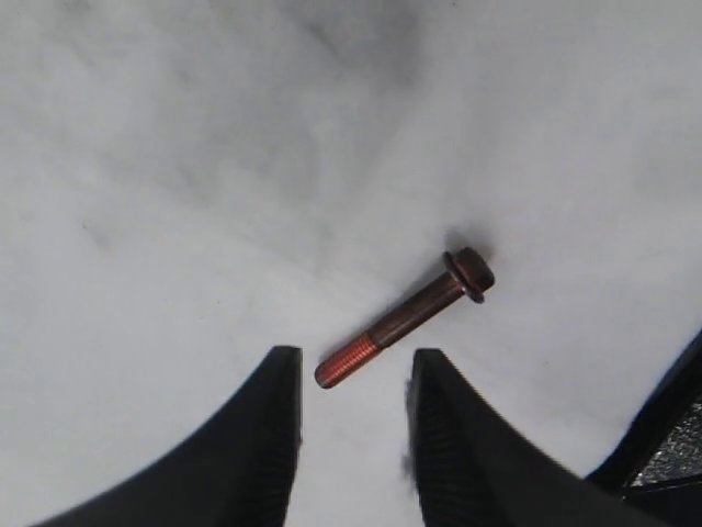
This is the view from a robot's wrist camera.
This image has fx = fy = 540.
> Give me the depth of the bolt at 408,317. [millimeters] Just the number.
183
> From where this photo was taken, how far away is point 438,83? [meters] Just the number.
0.166
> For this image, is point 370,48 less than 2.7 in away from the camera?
no
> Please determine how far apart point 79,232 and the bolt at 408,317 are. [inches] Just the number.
4.5
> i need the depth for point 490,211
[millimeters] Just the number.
179
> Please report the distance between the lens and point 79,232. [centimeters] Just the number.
18.2
